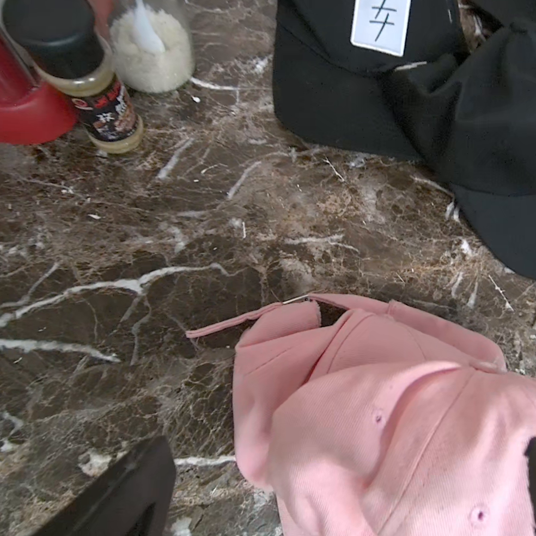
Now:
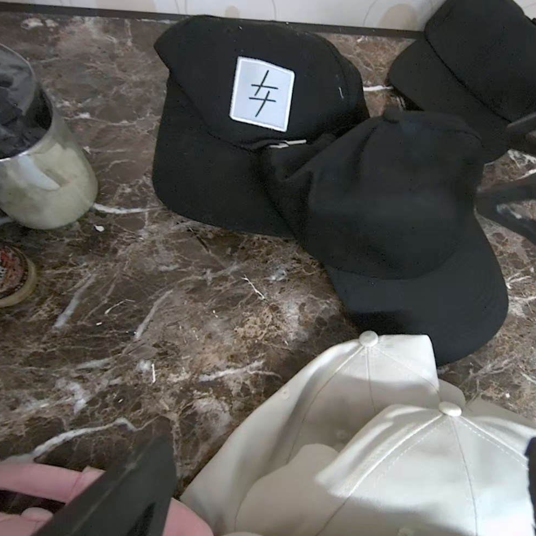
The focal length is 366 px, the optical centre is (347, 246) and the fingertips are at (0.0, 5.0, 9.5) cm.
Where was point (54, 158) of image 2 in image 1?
[161, 21]
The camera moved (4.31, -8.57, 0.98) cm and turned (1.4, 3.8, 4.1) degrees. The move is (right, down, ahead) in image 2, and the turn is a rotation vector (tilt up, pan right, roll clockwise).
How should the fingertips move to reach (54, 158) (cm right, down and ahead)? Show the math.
In image 1: (161, 21)
Lens distortion: small
Without the rotation = (161, 21) rotated by (-1.4, -3.8, -4.1) degrees = (116, 40)
Shift in y = 40 − 158 = -118 px
Pixels from centre = 40 − 246 = -206 px
Depth = (focal length × move down − pixels from centre × move ahead) / shift = (366 × (-8.57) − (-206) × 0.98) / (-118) = (-3136.62 − (-201.88)) / (-118) = -2934.74 / (-118) = 24.9 cm
Right of the camera ≈ -20.0 cm
Down from the camera ≈ -5.7 cm
From the fingertips = (right, down, depth) − fingertips = (-20.0, -5.7, 24.9) − (0.0, 5.0, 9.5) = (-20.0, -10.7, 15.4) cm
Between the fingers? no
